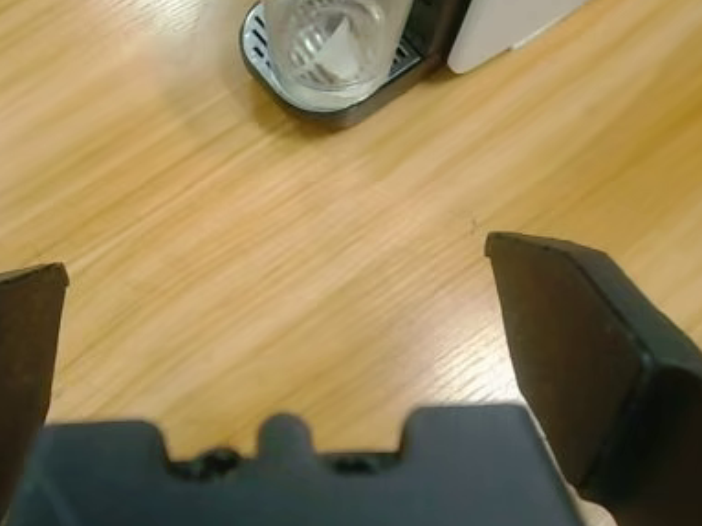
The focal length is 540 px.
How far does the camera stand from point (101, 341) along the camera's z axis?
10.10 inches

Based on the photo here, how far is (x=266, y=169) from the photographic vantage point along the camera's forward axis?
301mm

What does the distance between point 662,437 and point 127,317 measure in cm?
23.9

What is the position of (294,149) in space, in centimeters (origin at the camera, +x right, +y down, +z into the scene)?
(-3.2, -6.3, 30.7)

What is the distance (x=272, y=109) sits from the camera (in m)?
0.314

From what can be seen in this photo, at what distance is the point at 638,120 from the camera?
1.113 feet

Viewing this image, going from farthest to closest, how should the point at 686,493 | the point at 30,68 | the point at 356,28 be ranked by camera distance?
the point at 30,68, the point at 356,28, the point at 686,493

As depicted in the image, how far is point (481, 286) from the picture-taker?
29.3cm

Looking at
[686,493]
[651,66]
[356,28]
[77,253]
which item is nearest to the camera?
[686,493]

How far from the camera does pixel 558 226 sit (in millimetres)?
310

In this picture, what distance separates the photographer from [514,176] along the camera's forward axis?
0.317m

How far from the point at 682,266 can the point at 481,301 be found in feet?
0.355

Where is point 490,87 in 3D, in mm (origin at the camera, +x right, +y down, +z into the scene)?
(78, -100, 336)

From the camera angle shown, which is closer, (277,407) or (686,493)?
(686,493)

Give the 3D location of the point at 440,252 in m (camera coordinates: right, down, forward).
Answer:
(0.046, -0.005, 0.296)

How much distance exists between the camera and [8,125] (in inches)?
11.43

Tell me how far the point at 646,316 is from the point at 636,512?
0.029 m

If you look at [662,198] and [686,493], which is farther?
[662,198]

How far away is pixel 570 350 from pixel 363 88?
21.9 centimetres

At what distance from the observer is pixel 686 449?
77 mm

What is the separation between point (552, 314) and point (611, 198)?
244 millimetres

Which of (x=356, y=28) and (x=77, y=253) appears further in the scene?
(x=77, y=253)

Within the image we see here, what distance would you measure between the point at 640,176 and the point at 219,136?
232 mm
